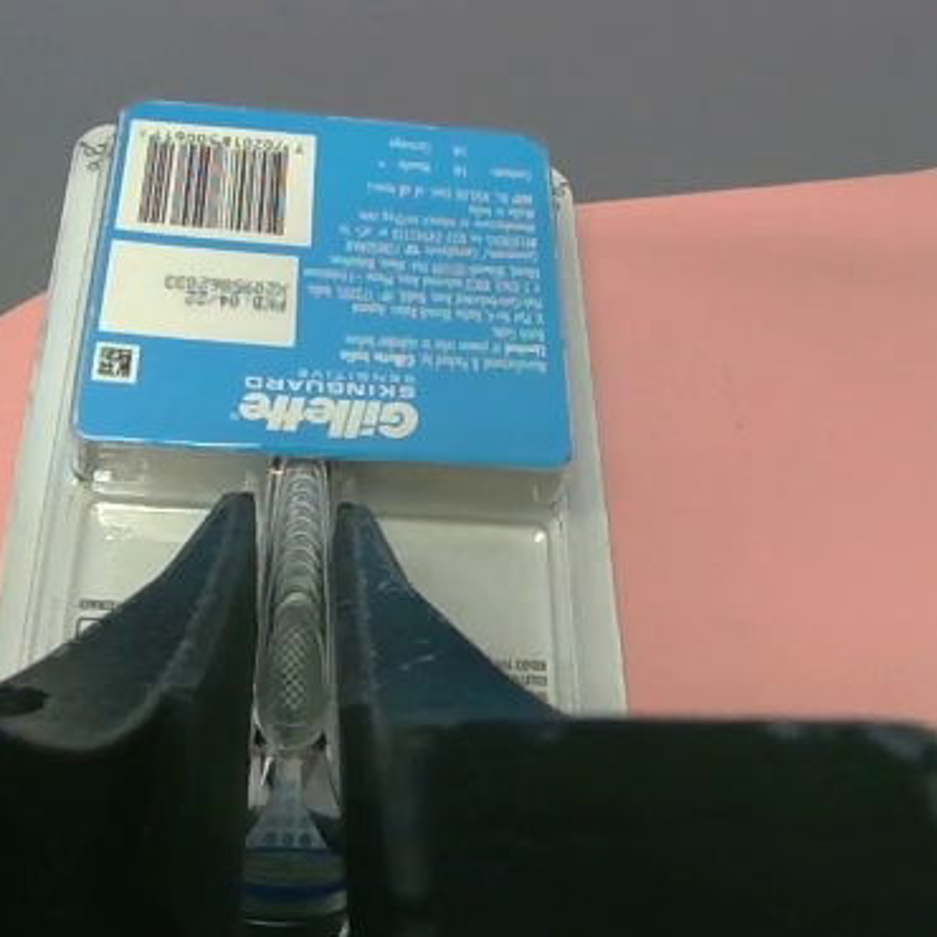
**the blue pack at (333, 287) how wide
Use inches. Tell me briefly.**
A gripper closing on the blue pack at (333, 287) needs an opening of about 3.1 inches.

